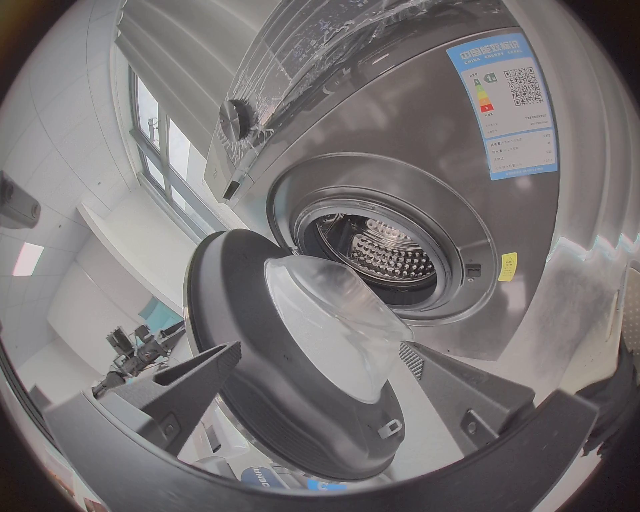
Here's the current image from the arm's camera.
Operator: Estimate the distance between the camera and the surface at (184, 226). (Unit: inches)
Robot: I'd estimate 115.9 in.
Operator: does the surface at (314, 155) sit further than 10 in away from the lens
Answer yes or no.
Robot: no
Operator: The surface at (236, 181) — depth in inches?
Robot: 10.8 in or so.
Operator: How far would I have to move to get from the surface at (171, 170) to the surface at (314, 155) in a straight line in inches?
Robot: The distance is about 112.3 in.
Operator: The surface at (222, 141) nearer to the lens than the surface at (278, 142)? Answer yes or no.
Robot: no
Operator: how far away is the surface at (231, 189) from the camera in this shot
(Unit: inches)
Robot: The depth is 12.2 in.
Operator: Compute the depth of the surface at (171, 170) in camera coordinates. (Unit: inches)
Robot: It's roughly 70.9 in from the lens.
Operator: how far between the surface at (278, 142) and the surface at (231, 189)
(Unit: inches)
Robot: They're about 7.4 in apart.
